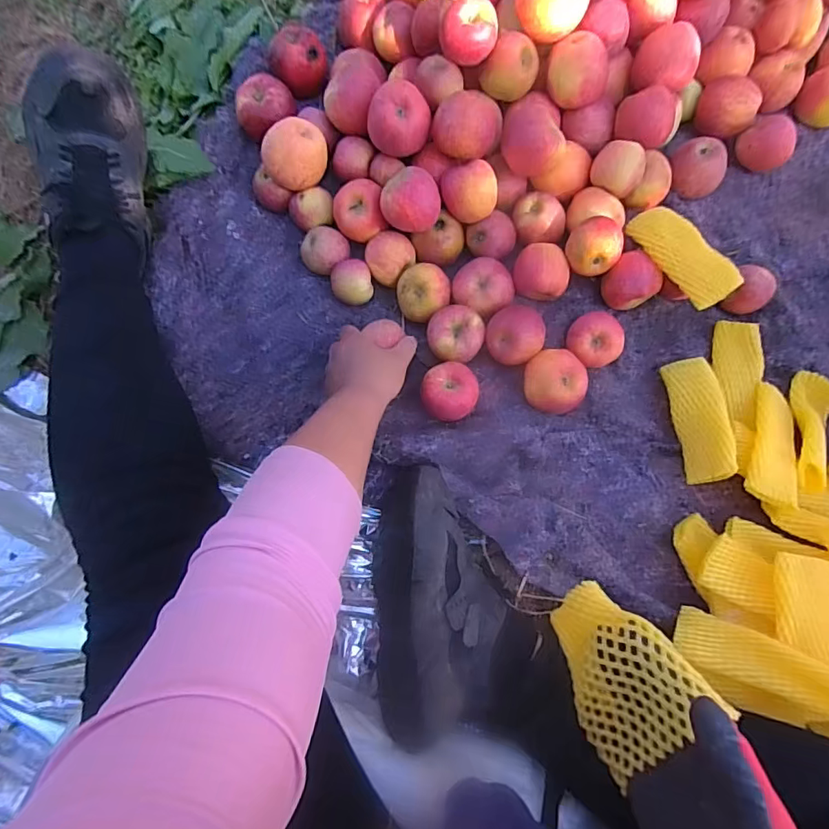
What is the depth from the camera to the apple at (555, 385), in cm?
62.0
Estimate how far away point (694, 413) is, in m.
0.57
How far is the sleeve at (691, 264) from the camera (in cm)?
60.1
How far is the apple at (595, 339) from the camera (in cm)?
63.2
